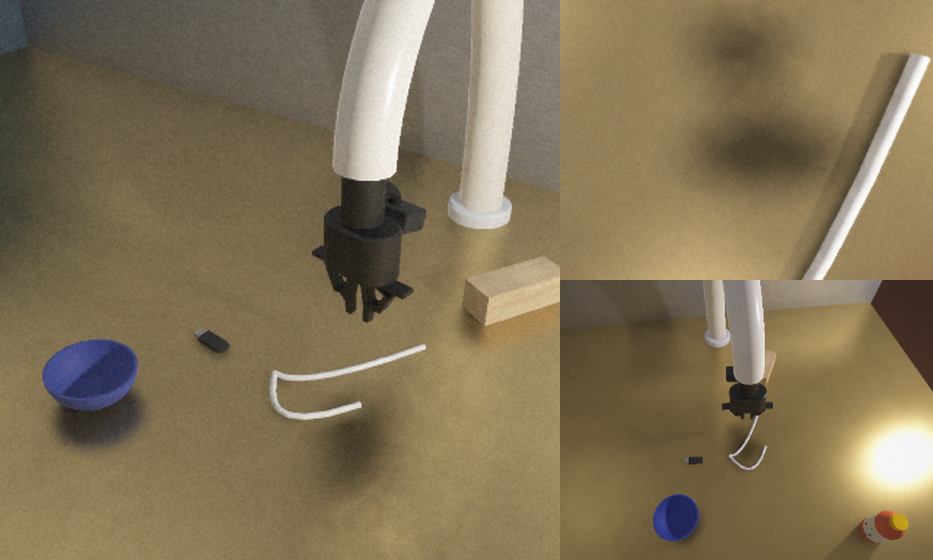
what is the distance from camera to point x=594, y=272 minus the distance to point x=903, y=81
approximately 0.8 inches
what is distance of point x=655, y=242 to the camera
approximately 5.9 inches
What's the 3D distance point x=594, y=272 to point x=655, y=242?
approximately 1.2 inches
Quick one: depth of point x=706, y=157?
approximately 5.6 inches
